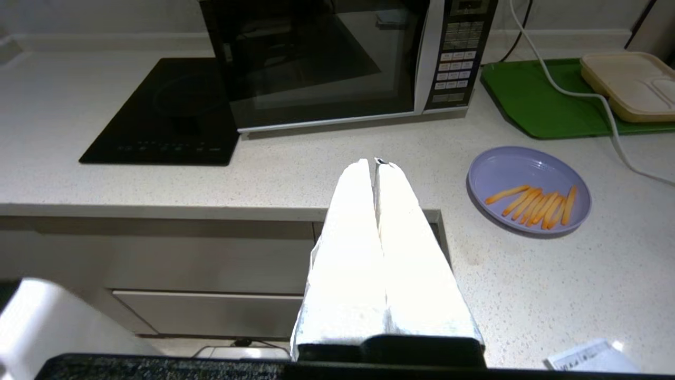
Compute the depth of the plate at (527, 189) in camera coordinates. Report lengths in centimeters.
59.9 centimeters
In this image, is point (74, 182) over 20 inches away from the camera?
yep
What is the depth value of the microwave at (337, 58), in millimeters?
599 millimeters
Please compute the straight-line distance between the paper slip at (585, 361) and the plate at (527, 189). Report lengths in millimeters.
285 millimeters
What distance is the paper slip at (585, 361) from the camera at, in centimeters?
41.0 centimeters
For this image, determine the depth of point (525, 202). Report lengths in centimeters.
57.6 centimeters
